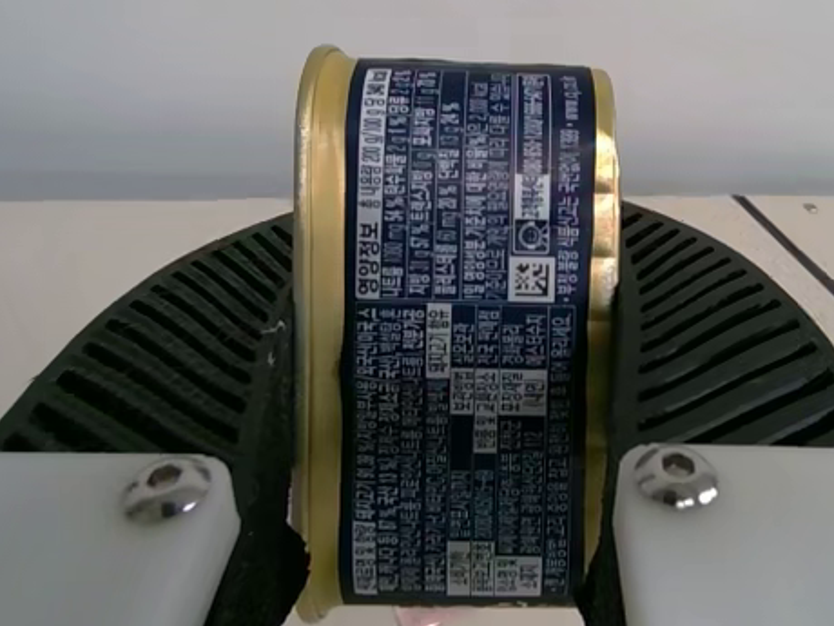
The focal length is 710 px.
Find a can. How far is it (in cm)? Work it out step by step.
Pixel: (457, 285)
Edges: (454, 602), (458, 61)
Span in the image = √((458 - 454)² + (602 - 61)²) = 541 px
Physical span ≈ 8.1 cm
Distance from the camera = focal length × physical span / span in the image = 710 × 8.1 / 541 = 10.6 cm
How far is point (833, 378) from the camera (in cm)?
8.8
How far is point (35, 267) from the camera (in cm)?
31.5
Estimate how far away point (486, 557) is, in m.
0.104
